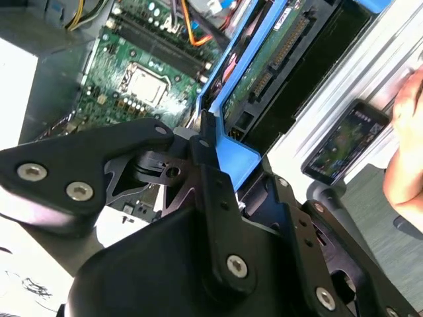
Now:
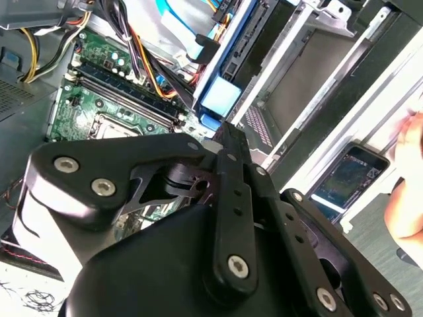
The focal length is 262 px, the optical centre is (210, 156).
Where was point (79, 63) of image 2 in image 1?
[120, 11]
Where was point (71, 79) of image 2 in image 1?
[111, 27]
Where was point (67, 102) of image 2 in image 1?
[104, 49]
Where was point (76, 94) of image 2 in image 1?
[113, 43]
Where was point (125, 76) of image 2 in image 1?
[159, 26]
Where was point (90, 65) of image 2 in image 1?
[128, 14]
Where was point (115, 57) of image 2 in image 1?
[151, 8]
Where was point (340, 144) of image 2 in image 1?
[346, 101]
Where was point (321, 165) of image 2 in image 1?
[328, 121]
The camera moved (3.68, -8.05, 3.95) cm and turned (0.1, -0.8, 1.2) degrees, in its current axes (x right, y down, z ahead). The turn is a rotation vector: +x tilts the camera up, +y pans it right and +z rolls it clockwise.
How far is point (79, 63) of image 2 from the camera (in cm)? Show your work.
Same point in image 1: (120, 11)
Lens distortion: small
Without the rotation = (120, 11) rotated by (-0.1, 0.8, -1.2) degrees = (121, 14)
Disparity in y = 14 - 63 = -49 px
Pixels from centre = 14 - 156 = -142 px
Depth = (focal length · move down - pixels from centre · move ahead) / disparity = (262 · (-8.05) - (-142) · 3.95) / (-49) = (-2109.1 - (-560.9)) / (-49) = -1548.2 / (-49) = 31.6 cm
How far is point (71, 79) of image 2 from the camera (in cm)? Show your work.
Same point in image 1: (111, 27)
Lens distortion: small
Without the rotation = (111, 27) rotated by (-0.1, 0.8, -1.2) degrees = (113, 30)
Disparity in y = 30 - 79 = -49 px
Pixels from centre = 30 - 156 = -126 px
Depth = (focal length · move down - pixels from centre · move ahead) / disparity = (262 · (-8.05) - (-126) · 3.95) / (-49) = (-2109.1 - (-497.7)) / (-49) = -1611.4 / (-49) = 32.9 cm
